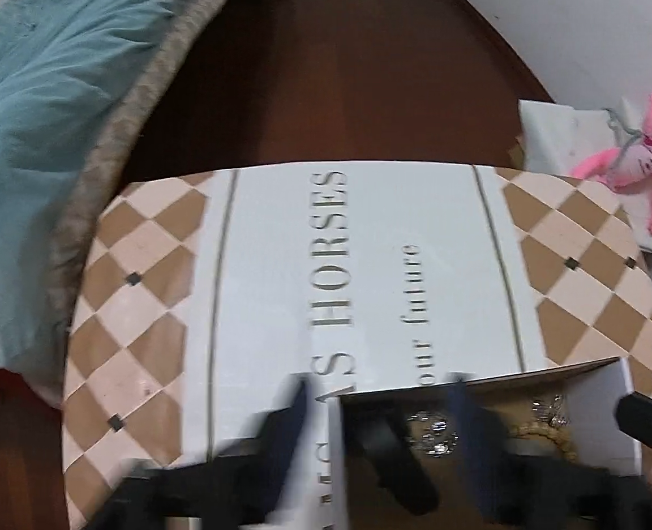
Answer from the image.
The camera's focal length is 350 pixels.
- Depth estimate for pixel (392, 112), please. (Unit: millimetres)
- Looks like 1012 millimetres.
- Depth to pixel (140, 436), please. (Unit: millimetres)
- About 211 millimetres from the camera.
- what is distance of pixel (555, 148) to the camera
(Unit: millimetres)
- Its depth is about 661 millimetres.
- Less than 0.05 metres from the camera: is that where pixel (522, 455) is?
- No
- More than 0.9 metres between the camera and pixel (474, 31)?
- Yes
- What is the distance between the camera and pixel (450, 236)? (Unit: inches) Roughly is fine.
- The camera is 11 inches from pixel (450, 236).
